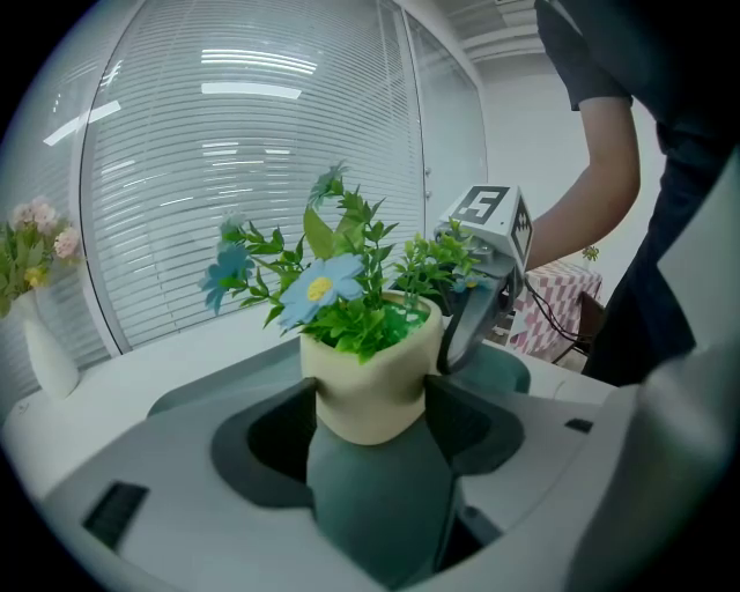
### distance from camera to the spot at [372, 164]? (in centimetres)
Close to 45.8 centimetres.

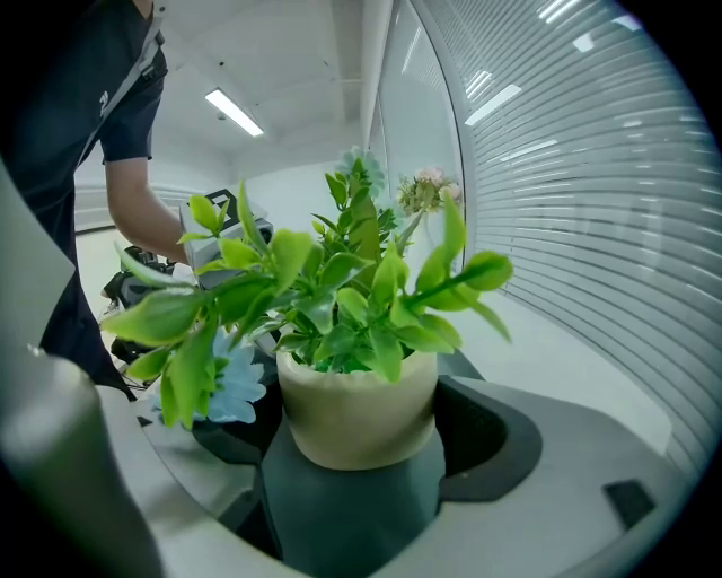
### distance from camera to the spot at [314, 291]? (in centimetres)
Close to 7.4 centimetres.

